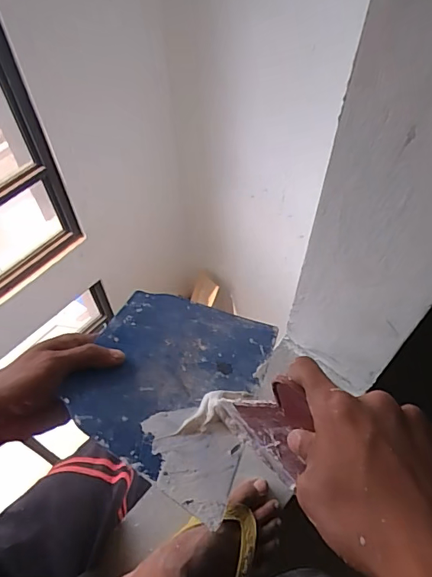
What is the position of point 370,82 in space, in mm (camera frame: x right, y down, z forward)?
(114, -152, 330)

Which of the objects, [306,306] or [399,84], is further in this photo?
[306,306]

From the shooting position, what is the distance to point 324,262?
1.618 feet

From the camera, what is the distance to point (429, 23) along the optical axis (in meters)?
0.281

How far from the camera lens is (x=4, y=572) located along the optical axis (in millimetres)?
443

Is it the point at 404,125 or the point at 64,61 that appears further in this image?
the point at 64,61

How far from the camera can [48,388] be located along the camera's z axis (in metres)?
0.325

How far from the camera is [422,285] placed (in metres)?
0.417

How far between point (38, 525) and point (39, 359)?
289mm

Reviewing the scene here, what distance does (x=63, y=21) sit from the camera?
0.937m

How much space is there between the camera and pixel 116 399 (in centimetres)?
33.8

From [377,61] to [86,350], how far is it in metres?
0.302

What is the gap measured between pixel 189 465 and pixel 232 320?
0.541 feet

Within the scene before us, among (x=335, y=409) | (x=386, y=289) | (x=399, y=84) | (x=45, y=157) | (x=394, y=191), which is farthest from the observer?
(x=45, y=157)

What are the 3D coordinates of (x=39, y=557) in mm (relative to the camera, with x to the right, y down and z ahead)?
(-182, 277, 464)

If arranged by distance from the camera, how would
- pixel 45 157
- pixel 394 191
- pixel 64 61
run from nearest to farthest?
1. pixel 394 191
2. pixel 64 61
3. pixel 45 157

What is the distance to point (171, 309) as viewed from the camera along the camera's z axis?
1.428 ft

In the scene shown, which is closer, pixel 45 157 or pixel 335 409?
pixel 335 409

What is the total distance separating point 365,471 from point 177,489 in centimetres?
14.7

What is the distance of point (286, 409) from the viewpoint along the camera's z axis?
0.275 metres

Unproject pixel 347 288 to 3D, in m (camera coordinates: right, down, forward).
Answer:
(0.144, 0.000, 0.490)

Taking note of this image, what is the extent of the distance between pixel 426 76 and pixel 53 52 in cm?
102.3

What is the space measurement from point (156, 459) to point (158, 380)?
0.069 meters
